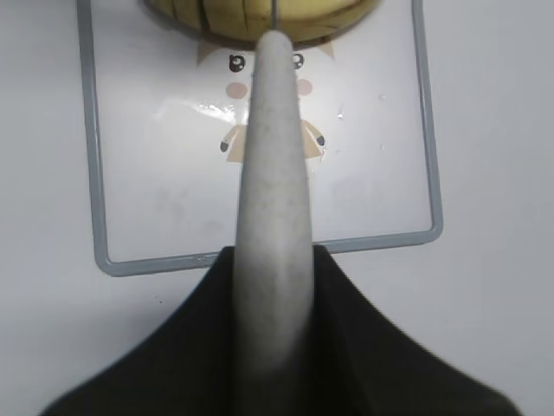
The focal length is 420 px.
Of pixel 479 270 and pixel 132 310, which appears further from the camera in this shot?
pixel 479 270

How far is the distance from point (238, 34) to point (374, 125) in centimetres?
10.4

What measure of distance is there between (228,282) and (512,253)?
0.862 ft

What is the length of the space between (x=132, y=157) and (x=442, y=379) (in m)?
0.238

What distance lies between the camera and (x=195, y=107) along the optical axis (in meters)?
0.269

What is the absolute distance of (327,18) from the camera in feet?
0.829

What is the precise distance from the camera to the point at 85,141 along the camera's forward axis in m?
0.266

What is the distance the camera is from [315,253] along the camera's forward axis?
11.0cm

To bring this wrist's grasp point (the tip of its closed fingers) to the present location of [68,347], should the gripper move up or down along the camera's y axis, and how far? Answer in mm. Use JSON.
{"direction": "down", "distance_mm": 70}

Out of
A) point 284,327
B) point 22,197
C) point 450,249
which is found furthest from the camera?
point 450,249

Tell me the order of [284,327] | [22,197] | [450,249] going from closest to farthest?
[284,327]
[22,197]
[450,249]

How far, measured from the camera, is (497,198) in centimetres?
29.4

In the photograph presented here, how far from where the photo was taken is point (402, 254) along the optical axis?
286 millimetres

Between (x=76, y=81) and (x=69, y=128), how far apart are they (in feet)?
0.097

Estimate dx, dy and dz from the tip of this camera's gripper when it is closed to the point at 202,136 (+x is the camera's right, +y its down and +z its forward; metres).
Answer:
(-0.047, -0.061, 0.148)

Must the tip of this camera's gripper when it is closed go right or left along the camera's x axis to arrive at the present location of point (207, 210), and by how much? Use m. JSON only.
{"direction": "left", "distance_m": 0.044}

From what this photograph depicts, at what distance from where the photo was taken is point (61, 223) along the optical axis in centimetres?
26.3

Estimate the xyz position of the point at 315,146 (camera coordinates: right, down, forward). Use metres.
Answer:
(0.024, -0.030, 0.277)

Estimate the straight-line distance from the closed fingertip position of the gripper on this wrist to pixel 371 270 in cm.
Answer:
17.6

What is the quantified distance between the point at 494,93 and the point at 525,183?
0.066m

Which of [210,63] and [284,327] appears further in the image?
[210,63]

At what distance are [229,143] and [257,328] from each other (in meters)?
0.197

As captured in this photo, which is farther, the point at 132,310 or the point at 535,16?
the point at 535,16

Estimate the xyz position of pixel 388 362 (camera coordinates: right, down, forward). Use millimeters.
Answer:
(17, 27, 67)

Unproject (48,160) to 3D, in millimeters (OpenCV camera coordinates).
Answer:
(-141, -19, 263)

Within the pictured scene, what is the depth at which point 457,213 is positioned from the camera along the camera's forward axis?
11.43 inches

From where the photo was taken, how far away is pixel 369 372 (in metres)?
0.064
